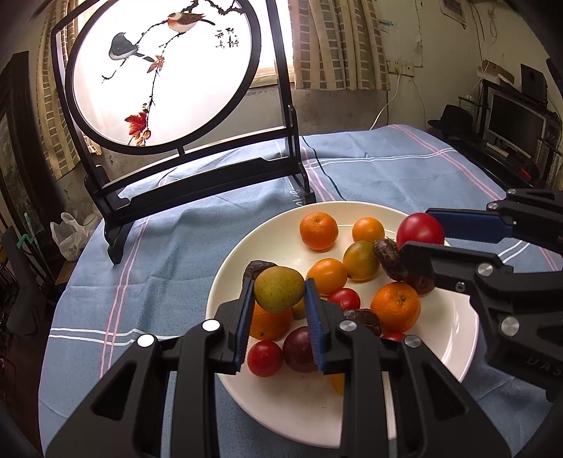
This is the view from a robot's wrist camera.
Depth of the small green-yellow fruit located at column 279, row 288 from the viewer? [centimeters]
The camera is 10.5 cm from the small green-yellow fruit located at column 279, row 288.

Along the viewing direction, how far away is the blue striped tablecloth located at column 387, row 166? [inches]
About 15.2 in.

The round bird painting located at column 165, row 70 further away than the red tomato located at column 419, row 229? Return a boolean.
True

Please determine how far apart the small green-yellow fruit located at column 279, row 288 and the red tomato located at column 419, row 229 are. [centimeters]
approx 8.1 cm

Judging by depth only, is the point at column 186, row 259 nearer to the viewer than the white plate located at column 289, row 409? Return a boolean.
False

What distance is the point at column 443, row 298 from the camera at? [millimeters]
About 163 mm from the camera.

